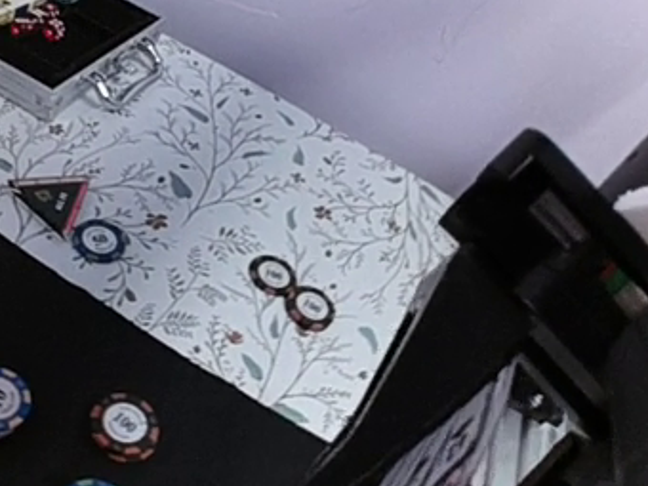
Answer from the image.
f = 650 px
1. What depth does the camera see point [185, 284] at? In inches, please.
18.4 inches
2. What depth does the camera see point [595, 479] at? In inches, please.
4.8 inches
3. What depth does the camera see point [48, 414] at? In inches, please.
13.9 inches
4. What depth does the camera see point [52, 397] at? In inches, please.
14.2 inches
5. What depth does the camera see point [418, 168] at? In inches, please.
30.8 inches
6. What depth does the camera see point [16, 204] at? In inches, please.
17.5 inches
